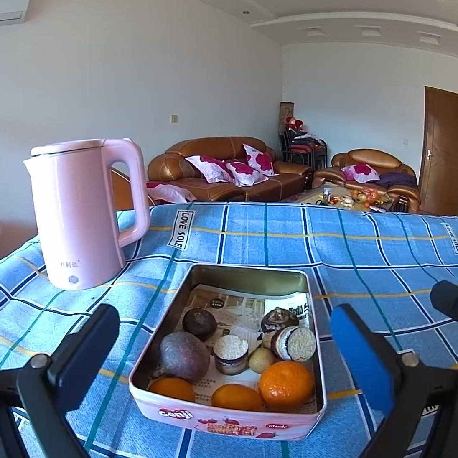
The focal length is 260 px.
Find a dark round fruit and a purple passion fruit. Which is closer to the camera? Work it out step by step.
Dark round fruit: pixel (200, 324), depth ~ 25.8 cm
Purple passion fruit: pixel (185, 356), depth ~ 19.4 cm
Comparison: 19.4 < 25.8
Closer: purple passion fruit
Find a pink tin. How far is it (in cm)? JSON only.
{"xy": [227, 420], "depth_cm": 14.7}
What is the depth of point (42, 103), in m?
1.509
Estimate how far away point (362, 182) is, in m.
2.945
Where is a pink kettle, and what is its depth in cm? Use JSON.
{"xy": [85, 215], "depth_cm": 32.6}
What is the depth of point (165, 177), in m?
2.391
